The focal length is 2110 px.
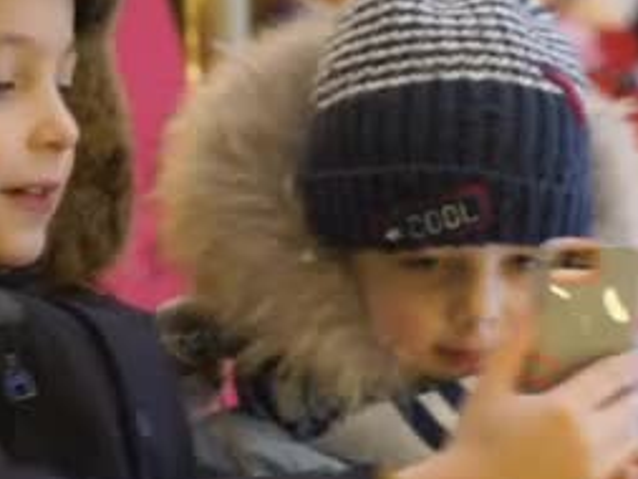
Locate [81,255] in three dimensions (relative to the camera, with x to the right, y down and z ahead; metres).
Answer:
(-0.12, 0.01, 1.10)

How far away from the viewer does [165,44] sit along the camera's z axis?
1726mm

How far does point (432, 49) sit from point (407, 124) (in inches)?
1.8

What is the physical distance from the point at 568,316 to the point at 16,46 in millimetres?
296

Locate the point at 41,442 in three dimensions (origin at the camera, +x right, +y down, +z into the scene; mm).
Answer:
(-117, 85, 896)

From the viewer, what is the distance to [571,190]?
1.18 meters

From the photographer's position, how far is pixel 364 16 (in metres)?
1.20

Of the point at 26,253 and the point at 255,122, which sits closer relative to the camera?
the point at 26,253

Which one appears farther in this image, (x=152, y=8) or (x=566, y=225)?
(x=152, y=8)

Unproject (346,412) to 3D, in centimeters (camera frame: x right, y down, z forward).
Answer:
(2, 10, 120)

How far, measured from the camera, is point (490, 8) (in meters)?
1.18

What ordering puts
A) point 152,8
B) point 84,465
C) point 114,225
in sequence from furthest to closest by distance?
point 152,8 → point 114,225 → point 84,465

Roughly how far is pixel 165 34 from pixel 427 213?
0.62 meters

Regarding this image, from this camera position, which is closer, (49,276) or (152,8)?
(49,276)

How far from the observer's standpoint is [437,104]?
1149 millimetres

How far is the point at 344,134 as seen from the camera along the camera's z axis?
1177 millimetres

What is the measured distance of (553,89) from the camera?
3.86 feet

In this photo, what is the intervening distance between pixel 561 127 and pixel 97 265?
270 millimetres

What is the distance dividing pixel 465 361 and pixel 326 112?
0.16 meters

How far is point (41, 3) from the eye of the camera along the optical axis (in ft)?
3.17

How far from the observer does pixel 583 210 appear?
121 centimetres

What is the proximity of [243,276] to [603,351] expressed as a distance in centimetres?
44

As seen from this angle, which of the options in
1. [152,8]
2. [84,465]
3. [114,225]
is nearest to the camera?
[84,465]
